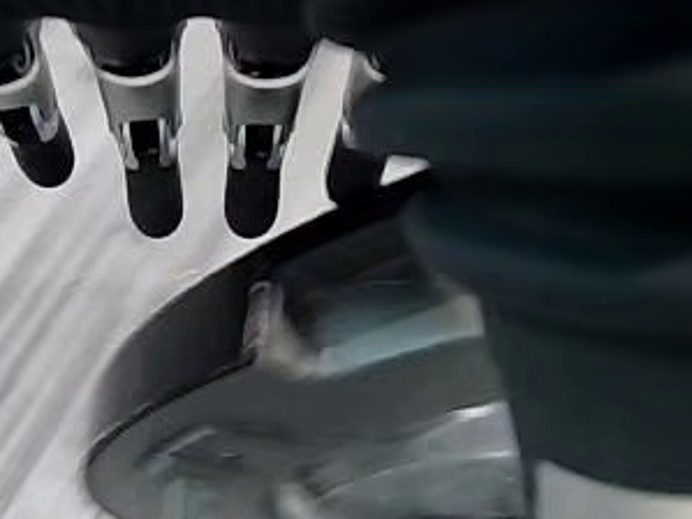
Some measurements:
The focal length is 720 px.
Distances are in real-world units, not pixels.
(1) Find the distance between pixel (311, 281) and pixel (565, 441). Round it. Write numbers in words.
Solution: Nine centimetres
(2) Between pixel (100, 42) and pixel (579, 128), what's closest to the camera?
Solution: Pixel (579, 128)
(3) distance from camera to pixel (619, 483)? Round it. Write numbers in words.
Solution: Eight centimetres
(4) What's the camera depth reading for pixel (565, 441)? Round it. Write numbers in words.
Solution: Eight centimetres
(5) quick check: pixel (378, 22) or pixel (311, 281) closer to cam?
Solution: Pixel (378, 22)
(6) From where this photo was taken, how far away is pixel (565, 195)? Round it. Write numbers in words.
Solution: Seven centimetres
